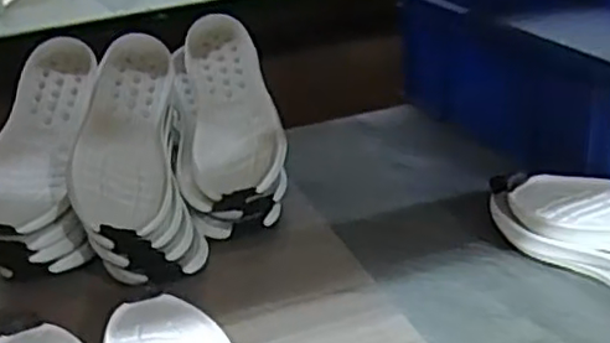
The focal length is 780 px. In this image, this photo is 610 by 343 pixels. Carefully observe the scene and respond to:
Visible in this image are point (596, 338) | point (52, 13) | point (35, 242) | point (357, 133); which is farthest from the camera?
point (357, 133)

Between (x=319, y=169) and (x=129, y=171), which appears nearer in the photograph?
(x=129, y=171)

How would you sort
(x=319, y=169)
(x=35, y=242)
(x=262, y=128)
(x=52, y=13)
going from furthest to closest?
1. (x=319, y=169)
2. (x=262, y=128)
3. (x=35, y=242)
4. (x=52, y=13)

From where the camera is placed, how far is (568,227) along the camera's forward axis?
0.77 meters

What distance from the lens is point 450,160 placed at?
3.303ft

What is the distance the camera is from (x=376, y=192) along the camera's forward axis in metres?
0.95

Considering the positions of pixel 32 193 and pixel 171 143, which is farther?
pixel 171 143

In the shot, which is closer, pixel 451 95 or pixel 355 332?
pixel 355 332

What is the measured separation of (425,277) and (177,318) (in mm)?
249

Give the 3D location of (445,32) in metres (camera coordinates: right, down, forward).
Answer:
(0.187, -0.185, 1.064)

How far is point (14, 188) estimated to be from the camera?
808 mm

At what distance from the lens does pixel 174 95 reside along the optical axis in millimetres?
955

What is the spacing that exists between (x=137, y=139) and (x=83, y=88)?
0.12 m

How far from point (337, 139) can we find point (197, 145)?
27.2 cm

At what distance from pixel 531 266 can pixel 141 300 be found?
1.246 feet

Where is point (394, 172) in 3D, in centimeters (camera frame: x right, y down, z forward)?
(11.2, 0.2, 98.8)

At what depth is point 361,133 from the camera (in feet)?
3.63

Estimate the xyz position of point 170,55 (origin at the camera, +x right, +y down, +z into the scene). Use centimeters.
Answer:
(-16.3, -14.1, 94.5)

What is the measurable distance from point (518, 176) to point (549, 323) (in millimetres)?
190

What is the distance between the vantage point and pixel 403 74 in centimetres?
116.8

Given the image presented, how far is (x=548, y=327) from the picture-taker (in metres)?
0.69

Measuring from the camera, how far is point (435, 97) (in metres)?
1.12

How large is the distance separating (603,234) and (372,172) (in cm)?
31.9
